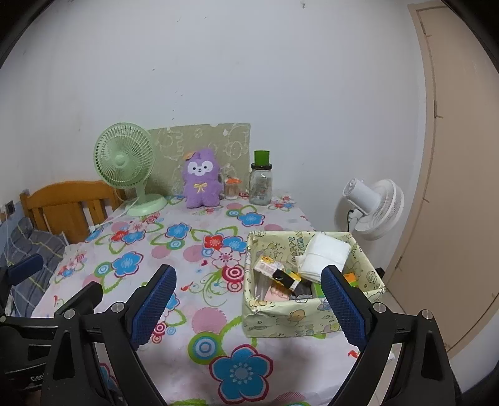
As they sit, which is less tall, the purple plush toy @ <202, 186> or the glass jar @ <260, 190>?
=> The glass jar.
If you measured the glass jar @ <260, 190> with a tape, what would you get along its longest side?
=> 140 mm.
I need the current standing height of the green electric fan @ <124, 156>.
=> 304 mm.
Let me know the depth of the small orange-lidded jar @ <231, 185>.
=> 700 mm.
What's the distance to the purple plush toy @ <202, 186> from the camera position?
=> 644 mm.
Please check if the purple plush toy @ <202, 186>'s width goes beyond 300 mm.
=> No.
